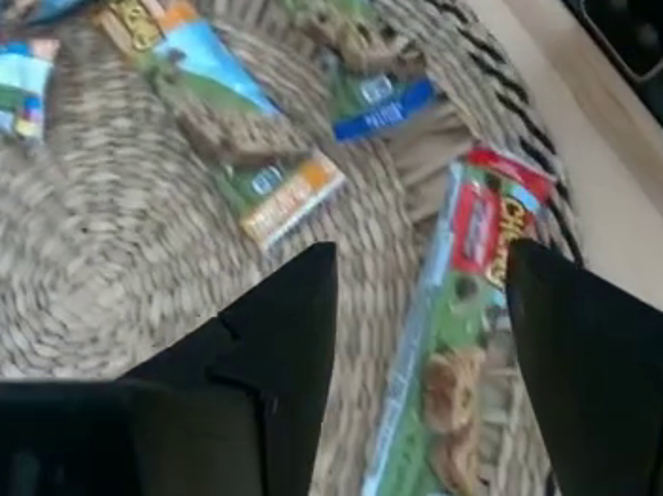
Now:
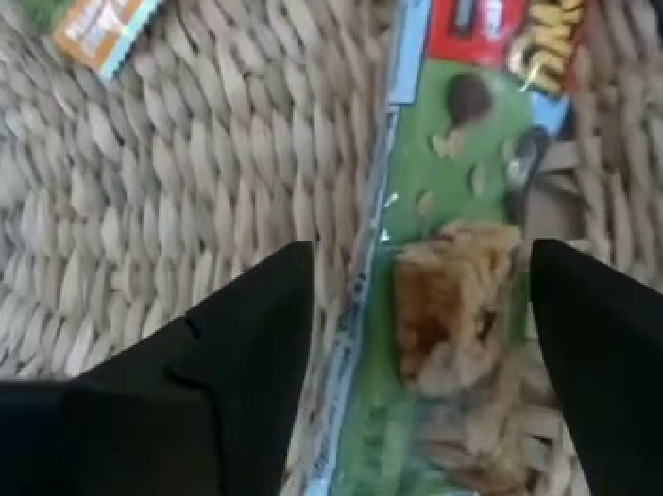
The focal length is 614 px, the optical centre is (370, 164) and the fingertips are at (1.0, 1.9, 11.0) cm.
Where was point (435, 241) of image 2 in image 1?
[445, 352]
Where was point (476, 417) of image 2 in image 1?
[457, 449]
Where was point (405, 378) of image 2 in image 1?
[425, 421]
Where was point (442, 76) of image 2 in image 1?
[455, 276]
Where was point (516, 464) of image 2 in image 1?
[475, 477]
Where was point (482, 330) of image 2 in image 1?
[465, 400]
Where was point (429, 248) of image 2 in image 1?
[442, 355]
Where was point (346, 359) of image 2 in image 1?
[394, 413]
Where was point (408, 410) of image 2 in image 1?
[424, 440]
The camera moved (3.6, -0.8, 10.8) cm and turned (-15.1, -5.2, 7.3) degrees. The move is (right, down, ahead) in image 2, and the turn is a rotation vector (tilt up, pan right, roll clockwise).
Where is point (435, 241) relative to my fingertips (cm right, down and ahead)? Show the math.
In image 1: (445, 352)
Lens distortion: small
Corrected for the turn = (445, 352) rotated by (15.1, 5.2, -7.3) degrees = (511, 172)
Disparity in x = 511 - 435 = 76 px
Pixels from centre = 511 - 370 = 141 px
Depth = (focal length * move right - pixels from centre * move ahead) / disparity = (614 * 3.6 - 141 * 10.8) / 76 = (2210.4 - 1522.8) / 76 = 687.6 / 76 = 9.0 cm
Right of the camera = (x - centre x) * depth / focal length = (435 - 370) * 9.0 / 614 = 1.0 cm
Down from the camera = (y - centre y) * depth / focal length = (241 - 164) * 9.0 / 614 = 1.1 cm
From the fingertips = (right, down, depth) - fingertips = (1.0, 1.1, 9.0) - (1.0, 1.9, 11.0) = (0.0, -0.8, -2.0) cm
Between the fingers? maybe
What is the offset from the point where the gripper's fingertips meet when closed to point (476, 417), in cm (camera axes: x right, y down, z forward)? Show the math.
In image 1: (457, 449)
Lens distortion: small
Corrected for the turn = (457, 449) rotated by (15.1, 5.2, -7.3) degrees = (529, 258)
Disparity in y = 258 - 417 = -159 px
Pixels from centre = 258 - 164 = 94 px
Depth = (focal length * move down - pixels from centre * move ahead) / disparity = (614 * (-0.8) - 94 * 10.8) / (-159) = (-491.2 - 1015.2) / (-159) = -1506.4 / (-159) = 9.5 cm
Right of the camera = (x - centre x) * depth / focal length = (476 - 370) * 9.5 / 614 = 1.6 cm
Down from the camera = (y - centre y) * depth / focal length = (417 - 164) * 9.5 / 614 = 3.9 cm
From the fingertips = (right, down, depth) - fingertips = (1.6, 3.9, 9.5) - (1.0, 1.9, 11.0) = (0.6, 2.0, -1.5) cm
Between the fingers? maybe
